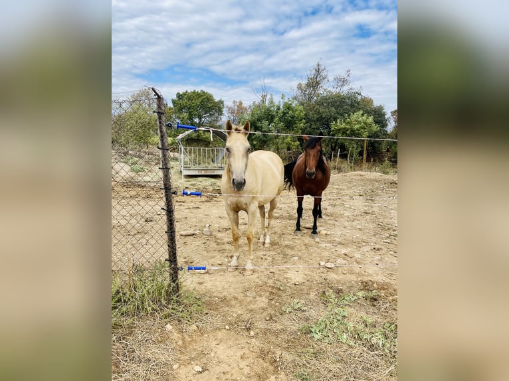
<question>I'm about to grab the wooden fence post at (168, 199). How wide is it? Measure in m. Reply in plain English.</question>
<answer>Somewhere near 0.06 meters.</answer>
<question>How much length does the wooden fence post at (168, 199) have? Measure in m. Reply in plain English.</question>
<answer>I make the wooden fence post at (168, 199) about 1.60 meters.</answer>
